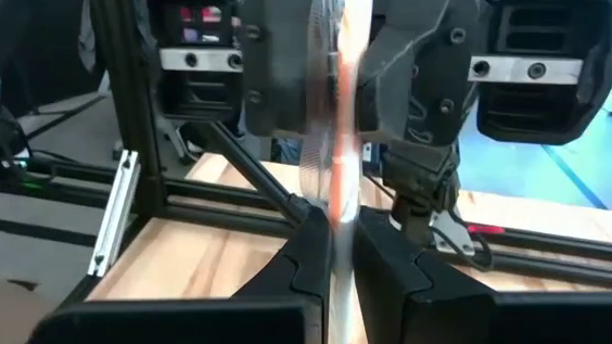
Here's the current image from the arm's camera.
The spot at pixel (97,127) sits 95in from the camera.
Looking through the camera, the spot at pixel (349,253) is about 4in away.
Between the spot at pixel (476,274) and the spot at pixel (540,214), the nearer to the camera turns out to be the spot at pixel (476,274).
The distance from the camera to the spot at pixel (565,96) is 5in.
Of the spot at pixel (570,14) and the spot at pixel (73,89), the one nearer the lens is the spot at pixel (570,14).
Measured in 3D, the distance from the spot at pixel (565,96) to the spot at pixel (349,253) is 4in.
